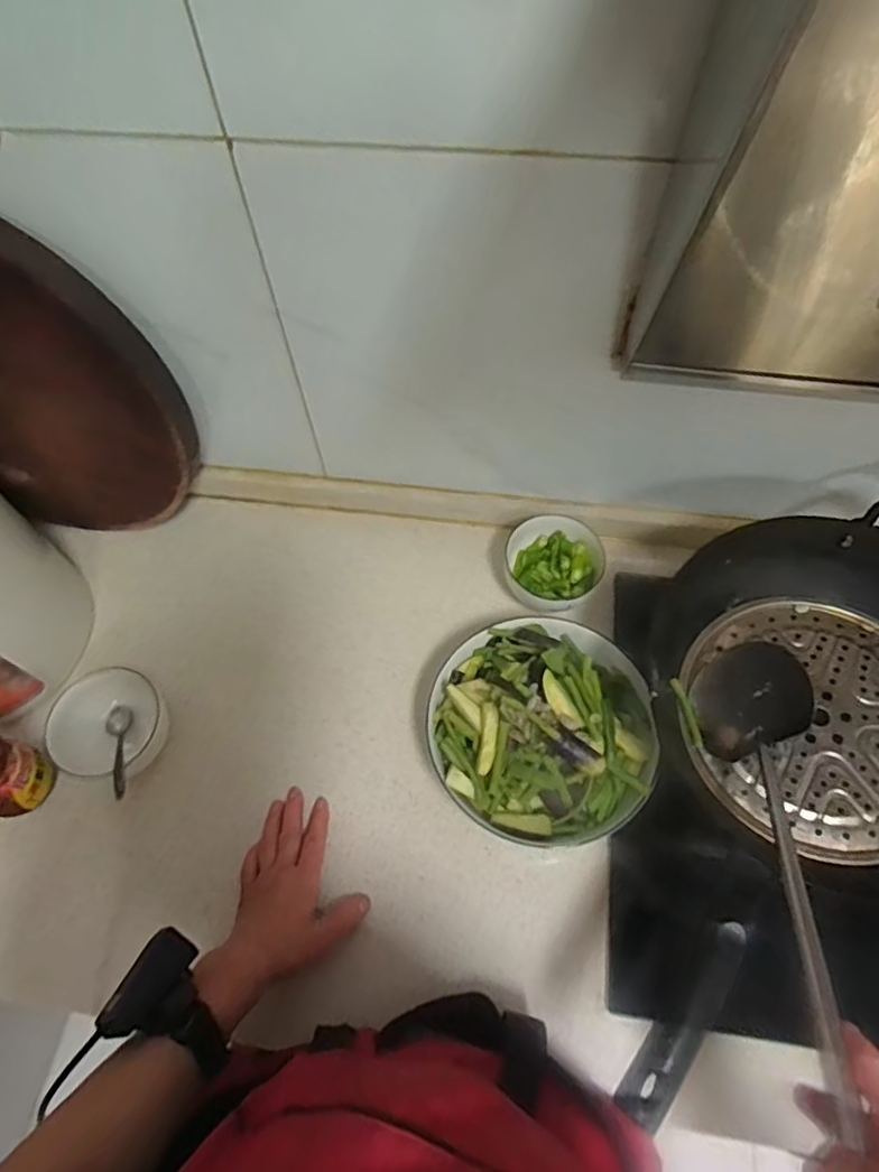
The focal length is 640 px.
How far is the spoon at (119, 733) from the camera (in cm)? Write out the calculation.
Edges: (126, 706), (116, 800)
True size across the line of sight ≈ 9.0 cm
Size in pixels = √((126 − 116)² + (800 − 706)²) = 95 px
Distance from the camera = focal length × true size / size in pixels = 640 × 9.0 / 95 = 60.6 cm
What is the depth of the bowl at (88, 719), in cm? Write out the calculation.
Edges: (44, 725), (168, 725)
True size across the line of sight ≈ 12.5 cm
Size in pixels = 168 − 44 = 124 px
Distance from the camera = focal length × true size / size in pixels = 640 × 12.5 / 124 = 64.5 cm
